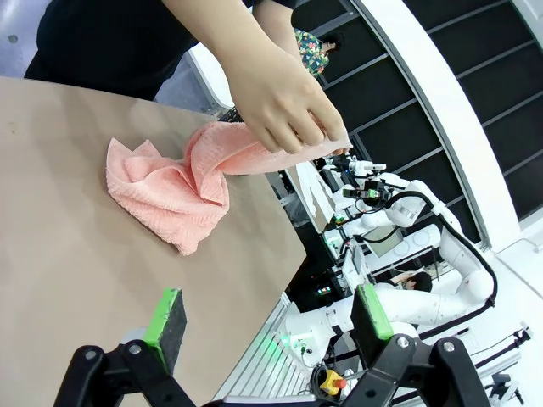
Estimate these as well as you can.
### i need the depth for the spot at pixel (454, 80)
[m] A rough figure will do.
3.7

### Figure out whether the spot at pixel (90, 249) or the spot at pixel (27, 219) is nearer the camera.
spot at pixel (27, 219)

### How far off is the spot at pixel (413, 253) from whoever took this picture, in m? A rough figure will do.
3.4

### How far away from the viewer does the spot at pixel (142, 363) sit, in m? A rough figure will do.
0.1

